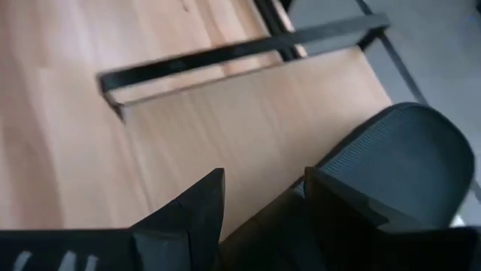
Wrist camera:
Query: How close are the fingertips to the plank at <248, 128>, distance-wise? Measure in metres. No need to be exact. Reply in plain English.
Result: The Euclidean distance from the gripper fingertips to the plank at <248, 128> is 0.06 m.
